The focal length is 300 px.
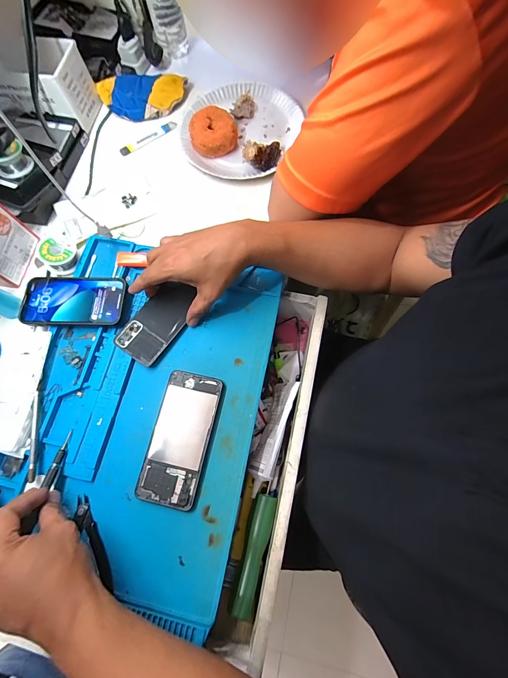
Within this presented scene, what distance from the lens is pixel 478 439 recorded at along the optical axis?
19.6 centimetres

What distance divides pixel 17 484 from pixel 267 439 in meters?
0.323

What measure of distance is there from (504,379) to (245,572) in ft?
1.256

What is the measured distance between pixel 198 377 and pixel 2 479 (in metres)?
0.279

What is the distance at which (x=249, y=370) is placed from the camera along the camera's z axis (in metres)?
0.416

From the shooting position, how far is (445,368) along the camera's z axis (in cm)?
23.9

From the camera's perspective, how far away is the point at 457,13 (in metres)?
0.237

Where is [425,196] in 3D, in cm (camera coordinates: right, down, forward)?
(27.0, -22.4, 47.1)

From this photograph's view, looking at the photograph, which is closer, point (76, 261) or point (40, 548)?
point (40, 548)

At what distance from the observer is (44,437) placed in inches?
15.59

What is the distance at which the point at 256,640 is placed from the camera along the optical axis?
0.348 metres

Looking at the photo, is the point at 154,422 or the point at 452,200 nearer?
the point at 154,422

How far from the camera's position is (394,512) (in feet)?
0.806

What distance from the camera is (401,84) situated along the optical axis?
27.9cm

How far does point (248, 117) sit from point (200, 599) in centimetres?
74.5

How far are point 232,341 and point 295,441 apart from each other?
0.163 metres

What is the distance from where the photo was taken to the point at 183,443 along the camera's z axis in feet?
1.250

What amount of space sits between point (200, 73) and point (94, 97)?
253 millimetres

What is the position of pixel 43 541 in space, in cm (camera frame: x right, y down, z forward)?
(-20.3, 19.5, 28.9)

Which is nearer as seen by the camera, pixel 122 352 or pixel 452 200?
pixel 122 352

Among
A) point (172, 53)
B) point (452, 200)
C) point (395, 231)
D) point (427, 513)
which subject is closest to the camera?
point (427, 513)

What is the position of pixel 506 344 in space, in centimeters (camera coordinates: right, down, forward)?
(17.1, 0.4, 20.3)

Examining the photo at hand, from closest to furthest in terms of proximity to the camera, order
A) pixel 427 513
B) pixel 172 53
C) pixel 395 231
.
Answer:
pixel 427 513 → pixel 395 231 → pixel 172 53
